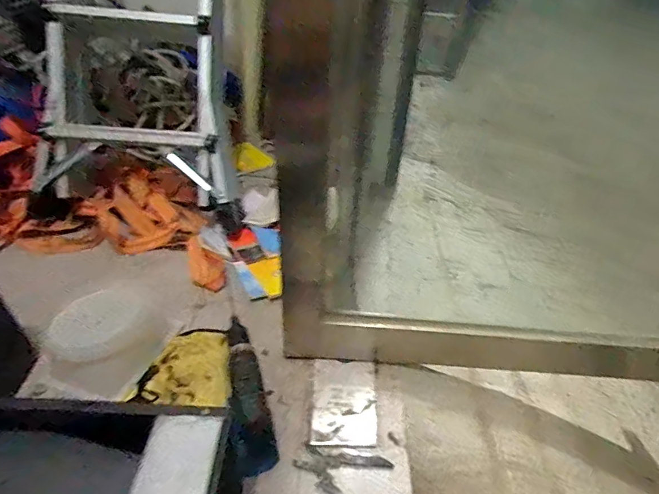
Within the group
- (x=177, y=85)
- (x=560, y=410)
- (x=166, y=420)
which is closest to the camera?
(x=166, y=420)

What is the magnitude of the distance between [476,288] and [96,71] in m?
1.28

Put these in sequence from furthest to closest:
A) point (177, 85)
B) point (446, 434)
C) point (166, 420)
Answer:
point (177, 85) → point (446, 434) → point (166, 420)

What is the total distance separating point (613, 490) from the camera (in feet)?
2.98

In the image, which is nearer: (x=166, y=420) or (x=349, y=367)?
(x=166, y=420)

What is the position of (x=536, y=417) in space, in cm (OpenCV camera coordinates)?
(48.1, 39.7, 98.9)

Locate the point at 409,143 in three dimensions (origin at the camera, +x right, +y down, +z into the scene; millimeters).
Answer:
(366, -469, 1975)

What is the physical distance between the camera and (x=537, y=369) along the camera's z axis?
1.06m

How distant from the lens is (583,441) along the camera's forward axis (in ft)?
3.29

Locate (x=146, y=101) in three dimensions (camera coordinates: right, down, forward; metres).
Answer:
(-0.544, -0.436, 1.360)

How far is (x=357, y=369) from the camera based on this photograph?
939mm

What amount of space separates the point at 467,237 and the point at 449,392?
2.298 feet

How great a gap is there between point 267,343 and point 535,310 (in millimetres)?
786

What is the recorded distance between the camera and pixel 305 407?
0.86 meters

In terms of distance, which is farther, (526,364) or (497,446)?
(526,364)

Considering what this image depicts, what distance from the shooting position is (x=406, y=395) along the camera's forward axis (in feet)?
2.97

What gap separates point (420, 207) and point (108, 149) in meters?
0.92

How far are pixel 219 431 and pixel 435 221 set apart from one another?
1.10m

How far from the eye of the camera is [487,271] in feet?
4.64

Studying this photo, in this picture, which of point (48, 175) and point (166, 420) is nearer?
point (166, 420)

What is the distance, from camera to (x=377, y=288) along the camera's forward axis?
108.5 centimetres

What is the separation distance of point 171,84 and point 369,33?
2.799 feet

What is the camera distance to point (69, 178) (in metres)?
1.11
